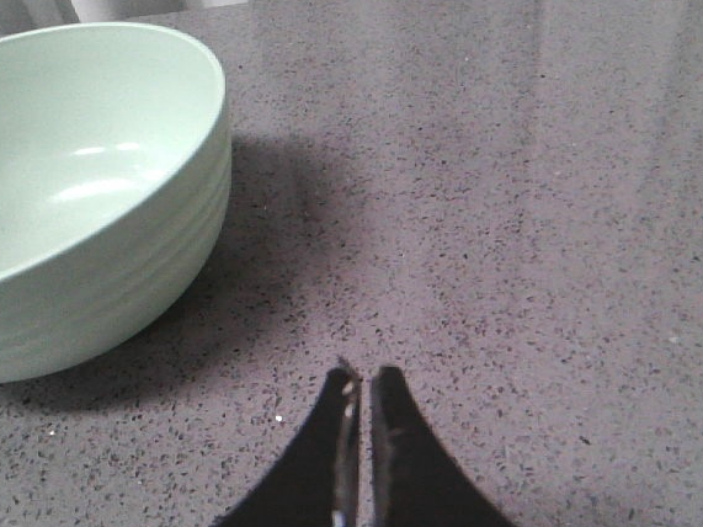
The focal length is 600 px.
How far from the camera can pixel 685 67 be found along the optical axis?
382 millimetres

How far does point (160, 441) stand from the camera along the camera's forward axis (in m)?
0.24

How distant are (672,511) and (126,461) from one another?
19.7 centimetres

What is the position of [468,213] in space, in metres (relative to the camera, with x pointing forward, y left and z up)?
(0.314, -0.061, 0.026)

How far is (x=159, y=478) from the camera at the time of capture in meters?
0.23

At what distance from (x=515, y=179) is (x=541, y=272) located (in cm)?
7.1

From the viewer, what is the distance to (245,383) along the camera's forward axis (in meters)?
0.26

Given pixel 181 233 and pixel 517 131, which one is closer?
pixel 181 233

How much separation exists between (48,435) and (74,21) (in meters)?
0.49

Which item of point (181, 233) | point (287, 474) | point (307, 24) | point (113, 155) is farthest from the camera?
point (307, 24)

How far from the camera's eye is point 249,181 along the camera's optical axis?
36.0cm

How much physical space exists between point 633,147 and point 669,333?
0.13 metres

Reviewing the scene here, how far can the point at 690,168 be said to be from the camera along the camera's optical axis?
12.39 inches

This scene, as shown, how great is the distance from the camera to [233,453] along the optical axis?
0.24 meters

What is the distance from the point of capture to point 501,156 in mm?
344

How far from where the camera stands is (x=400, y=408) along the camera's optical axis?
3.76 inches

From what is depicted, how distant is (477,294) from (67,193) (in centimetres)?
23.2

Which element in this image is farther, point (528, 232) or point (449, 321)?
point (528, 232)

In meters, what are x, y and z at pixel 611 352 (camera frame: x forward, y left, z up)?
(0.245, -0.105, -0.036)

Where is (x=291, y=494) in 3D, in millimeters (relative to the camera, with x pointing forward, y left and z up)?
(75, 7, -28)

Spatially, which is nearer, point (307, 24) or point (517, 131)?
point (517, 131)

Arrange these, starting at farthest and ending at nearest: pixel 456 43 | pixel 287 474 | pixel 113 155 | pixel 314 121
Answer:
pixel 456 43 → pixel 314 121 → pixel 113 155 → pixel 287 474

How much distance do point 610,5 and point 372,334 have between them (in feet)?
1.15
